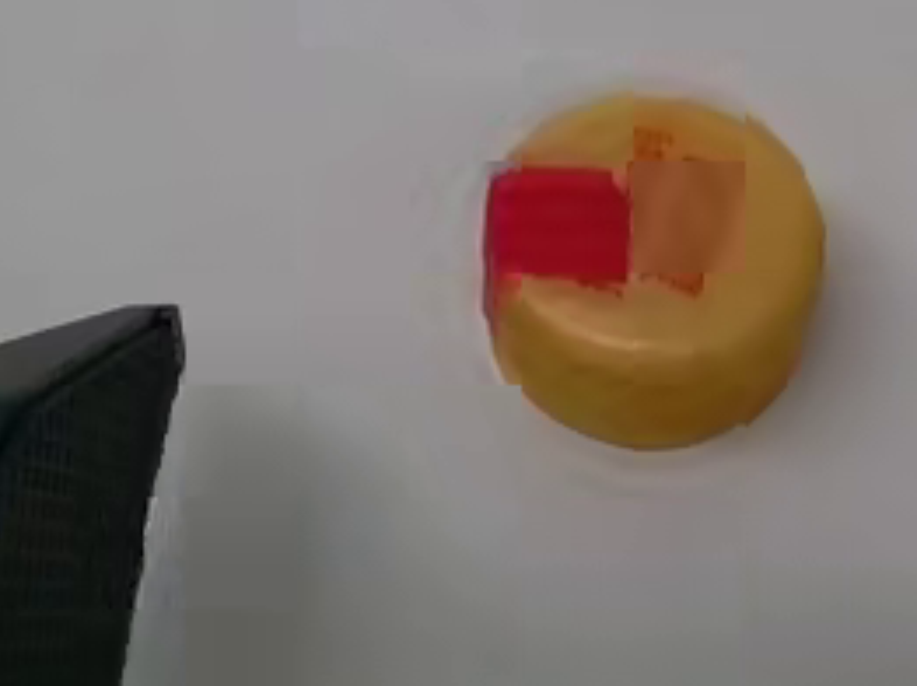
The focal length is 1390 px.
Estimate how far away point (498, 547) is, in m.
0.11
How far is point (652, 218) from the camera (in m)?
0.11
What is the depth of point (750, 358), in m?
0.10
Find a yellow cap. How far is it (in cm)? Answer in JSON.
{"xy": [649, 337], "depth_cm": 10.1}
